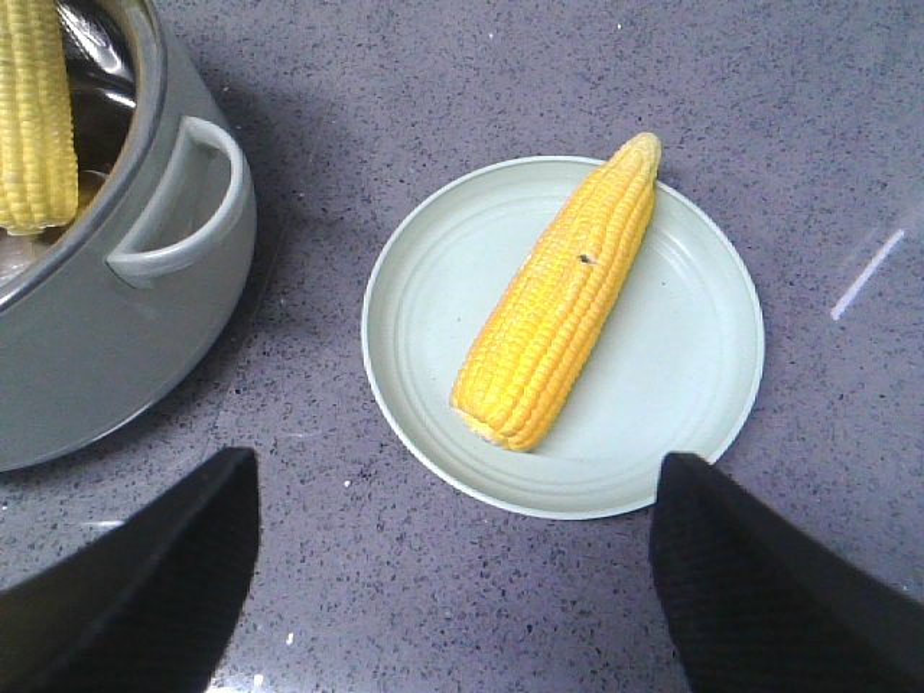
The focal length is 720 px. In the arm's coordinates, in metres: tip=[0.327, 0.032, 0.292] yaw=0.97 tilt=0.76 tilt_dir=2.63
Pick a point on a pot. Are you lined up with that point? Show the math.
Pot: pixel (126, 302)
Going straight down, the gripper lands at: (492, 581)
Offset right in the picture: about -0.144 m
Offset up in the picture: about 0.100 m
Picture right, in the arm's axes = (cos(yaw), sin(yaw)) = (cos(0.97), sin(0.97)) = (0.565, 0.825)
Picture up, in the arm's axes = (-sin(yaw), cos(yaw)) = (-0.825, 0.565)
Move = offset right * picture right + offset up * picture up = -0.144 * (0.565, 0.825) + 0.100 * (-0.825, 0.565) = (-0.164, -0.062) m
New position = tip + move = (0.327, 0.032) + (-0.164, -0.062) = (0.163, -0.030) m
Length of the move = sqrt((-0.164)^2 + (-0.062)^2) = 0.175 m
Lined up (within 0.02 m)? 0.175 >= 0.02, so no
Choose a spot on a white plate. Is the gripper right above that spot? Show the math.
White plate: pixel (669, 381)
Going straight down, the gripper lands at: (492, 581)
Offset right in the picture: about 0.088 m
Offset up in the picture: about 0.093 m
Picture right, in the arm's axes = (cos(yaw), sin(yaw)) = (cos(0.97), sin(0.97)) = (0.565, 0.825)
Picture up, in the arm's axes = (-sin(yaw), cos(yaw)) = (-0.825, 0.565)
Move = offset right * picture right + offset up * picture up = 0.088 * (0.565, 0.825) + 0.093 * (-0.825, 0.565) = (-0.027, 0.125) m
New position = tip + move = (0.327, 0.032) + (-0.027, 0.125) = (0.300, 0.157) m
Length of the move = sqrt((-0.027)^2 + 0.125^2) = 0.128 m
Lined up (within 0.02 m)? 0.128 >= 0.02, so no
